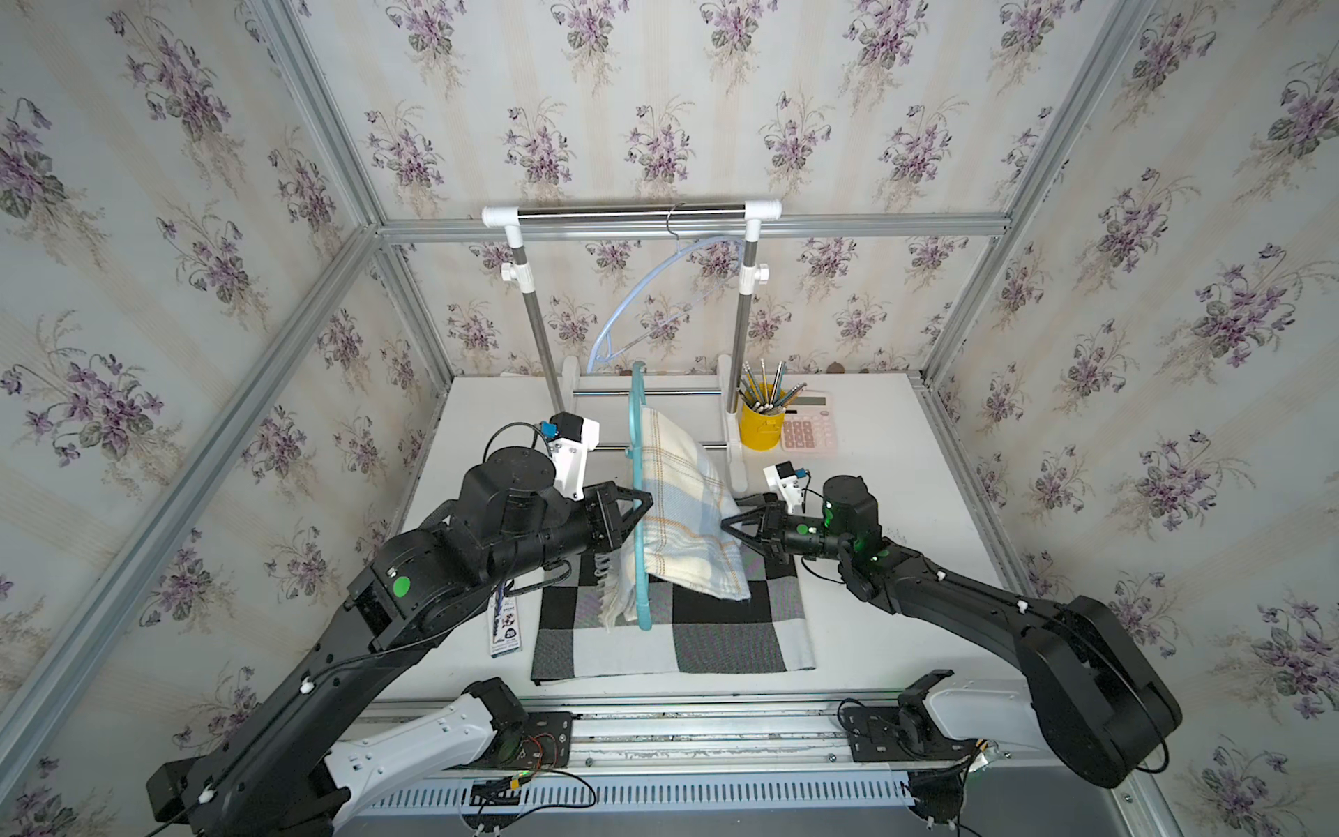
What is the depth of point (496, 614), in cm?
85.1
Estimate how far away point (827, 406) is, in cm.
114.0
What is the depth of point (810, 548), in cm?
71.8
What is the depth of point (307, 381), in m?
0.891
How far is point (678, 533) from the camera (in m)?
0.676
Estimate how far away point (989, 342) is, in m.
1.070
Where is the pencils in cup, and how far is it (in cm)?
(762, 396), 106.5 cm
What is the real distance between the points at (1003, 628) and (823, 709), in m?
0.402
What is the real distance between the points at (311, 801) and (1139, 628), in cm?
104.3
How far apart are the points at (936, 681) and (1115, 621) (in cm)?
27.1
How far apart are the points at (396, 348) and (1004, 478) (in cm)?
128.4
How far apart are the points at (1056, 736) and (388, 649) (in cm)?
56.0
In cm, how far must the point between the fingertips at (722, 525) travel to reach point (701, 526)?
6.3
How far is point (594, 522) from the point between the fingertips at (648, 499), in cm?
10.3
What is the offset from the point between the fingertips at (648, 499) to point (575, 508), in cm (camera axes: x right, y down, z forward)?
-6.8, -0.4, -9.0
